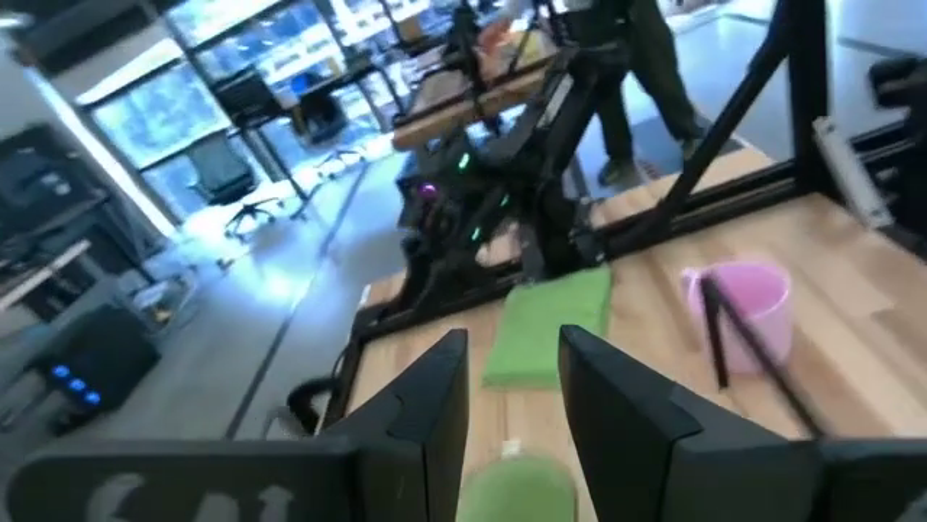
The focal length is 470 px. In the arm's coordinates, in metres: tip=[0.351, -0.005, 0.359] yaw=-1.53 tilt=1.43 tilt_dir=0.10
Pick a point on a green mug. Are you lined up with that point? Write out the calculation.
Green mug: at (516, 486)
Spot straight below the gripper: below the picture
Gap right in the picture: about -0.067 m
Gap up in the picture: about 0.133 m
Picture right, in the arm's axes = (cos(yaw), sin(yaw)) = (cos(-1.53), sin(-1.53)) = (0.041, -0.999)
Picture up, in the arm's axes = (-sin(yaw), cos(yaw)) = (0.999, 0.041)
Move = gap right * picture right + gap up * picture up = -0.067 * (0.041, -0.999) + 0.133 * (0.999, 0.041) = (0.130, 0.072) m
New position = tip + move = (0.351, -0.005) + (0.130, 0.072) = (0.481, 0.067) m
Length of the move = sqrt(0.130^2 + 0.072^2) = 0.149 m
Lined up (within 0.02 m)? 0.149 >= 0.02, so no
